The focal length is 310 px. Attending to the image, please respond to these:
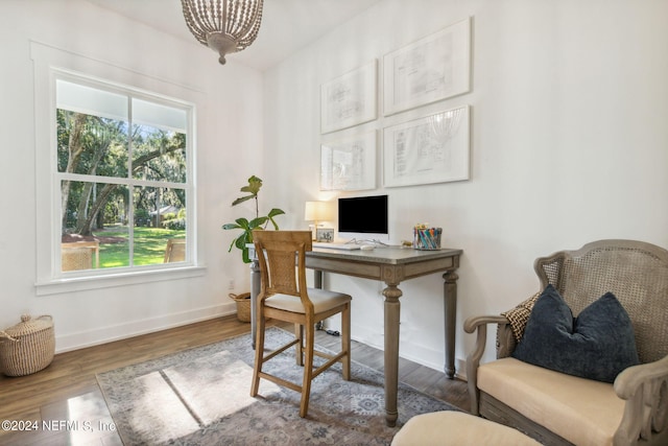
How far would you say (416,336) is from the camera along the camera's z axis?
7.81 feet

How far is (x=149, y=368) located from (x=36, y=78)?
2.40 metres

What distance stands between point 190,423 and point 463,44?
2838mm

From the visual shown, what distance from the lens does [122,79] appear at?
2854 mm

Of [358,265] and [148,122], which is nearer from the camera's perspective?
[358,265]

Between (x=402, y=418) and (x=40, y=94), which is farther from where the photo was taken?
(x=40, y=94)

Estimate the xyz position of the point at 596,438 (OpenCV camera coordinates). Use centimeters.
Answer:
(80, 65, 94)

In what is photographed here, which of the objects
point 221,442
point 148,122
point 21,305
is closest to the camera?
point 221,442

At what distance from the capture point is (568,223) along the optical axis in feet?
5.67

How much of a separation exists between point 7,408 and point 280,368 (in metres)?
1.55

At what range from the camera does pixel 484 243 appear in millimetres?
2043

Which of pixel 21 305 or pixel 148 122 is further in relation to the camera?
pixel 148 122

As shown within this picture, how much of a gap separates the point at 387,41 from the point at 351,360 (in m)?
2.56

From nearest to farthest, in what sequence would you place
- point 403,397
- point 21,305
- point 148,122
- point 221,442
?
1. point 221,442
2. point 403,397
3. point 21,305
4. point 148,122

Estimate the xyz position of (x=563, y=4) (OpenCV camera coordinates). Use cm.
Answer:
(128, -122, 173)

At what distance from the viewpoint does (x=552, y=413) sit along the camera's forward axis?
1.06m

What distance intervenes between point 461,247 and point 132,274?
9.51 feet

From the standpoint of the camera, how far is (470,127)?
2084 millimetres

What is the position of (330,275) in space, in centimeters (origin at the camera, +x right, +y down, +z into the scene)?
(-4, 52, 307)

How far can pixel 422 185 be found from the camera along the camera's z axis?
92.3 inches

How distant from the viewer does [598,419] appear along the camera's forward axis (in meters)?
0.97

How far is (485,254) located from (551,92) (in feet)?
3.34

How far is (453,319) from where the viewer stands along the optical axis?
81.4 inches
